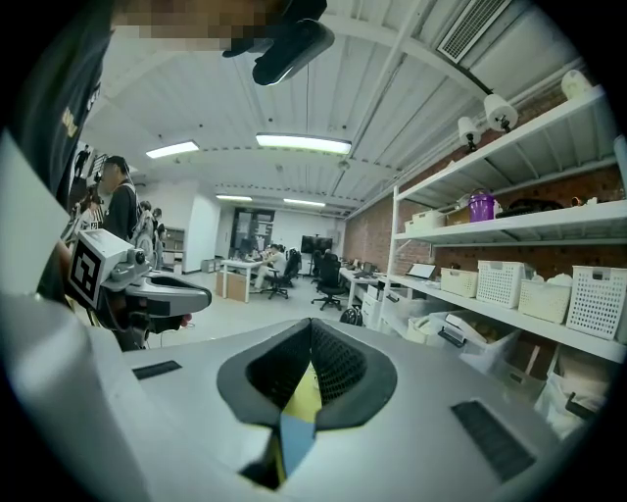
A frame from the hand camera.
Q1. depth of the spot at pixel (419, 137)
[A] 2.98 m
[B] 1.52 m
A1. [B] 1.52 m

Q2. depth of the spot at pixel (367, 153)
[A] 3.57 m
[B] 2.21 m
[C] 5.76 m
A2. [B] 2.21 m

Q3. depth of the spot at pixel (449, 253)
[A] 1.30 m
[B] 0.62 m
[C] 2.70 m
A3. [A] 1.30 m

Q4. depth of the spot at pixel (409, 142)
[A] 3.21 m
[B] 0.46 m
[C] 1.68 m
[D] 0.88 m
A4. [C] 1.68 m

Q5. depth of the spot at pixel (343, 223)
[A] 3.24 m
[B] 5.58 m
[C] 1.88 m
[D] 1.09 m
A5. [B] 5.58 m

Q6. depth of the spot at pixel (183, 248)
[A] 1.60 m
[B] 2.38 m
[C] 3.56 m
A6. [C] 3.56 m

